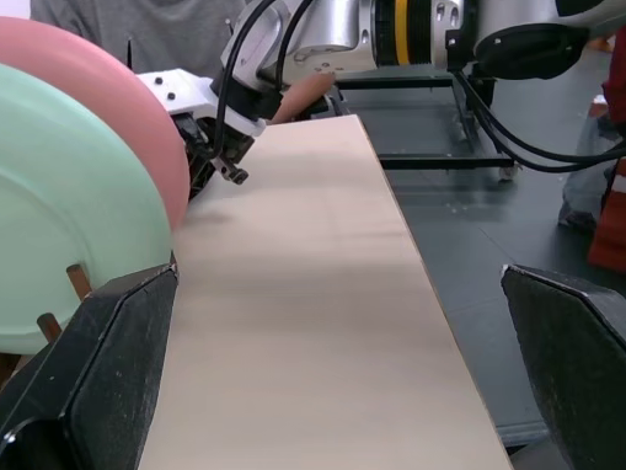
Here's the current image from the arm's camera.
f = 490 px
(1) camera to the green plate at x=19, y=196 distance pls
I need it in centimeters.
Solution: 20.9 cm
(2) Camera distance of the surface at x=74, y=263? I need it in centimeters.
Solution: 22.6 cm
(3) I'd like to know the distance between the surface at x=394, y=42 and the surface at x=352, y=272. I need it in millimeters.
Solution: 166 mm
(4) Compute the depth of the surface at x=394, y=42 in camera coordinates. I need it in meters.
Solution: 0.346 m
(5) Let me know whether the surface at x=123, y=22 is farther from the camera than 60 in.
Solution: No
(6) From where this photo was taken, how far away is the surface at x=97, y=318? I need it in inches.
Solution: 2.8 in
